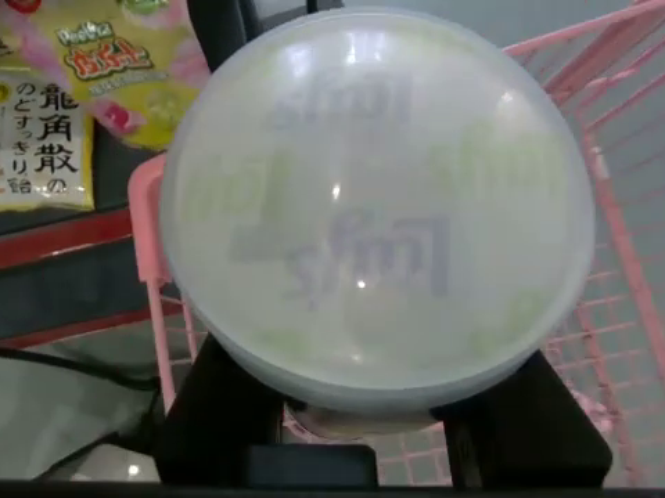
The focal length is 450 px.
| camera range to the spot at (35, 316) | 88 centimetres |
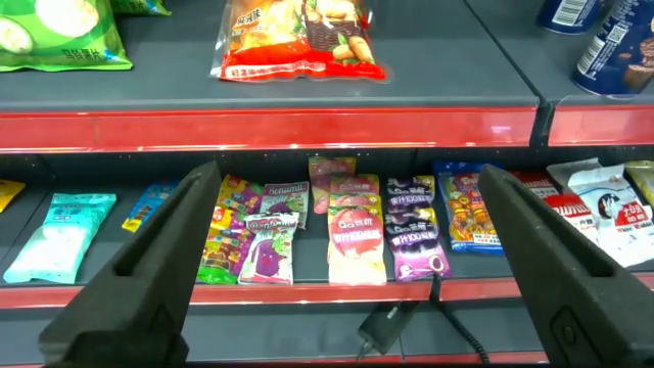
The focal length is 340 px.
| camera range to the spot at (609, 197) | 72 centimetres |
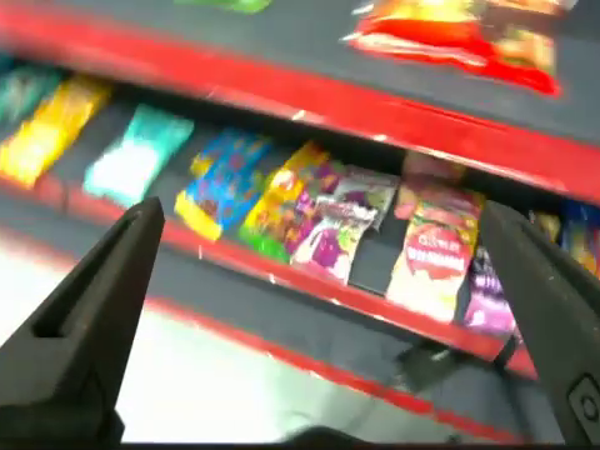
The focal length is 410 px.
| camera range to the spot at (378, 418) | 102 centimetres |
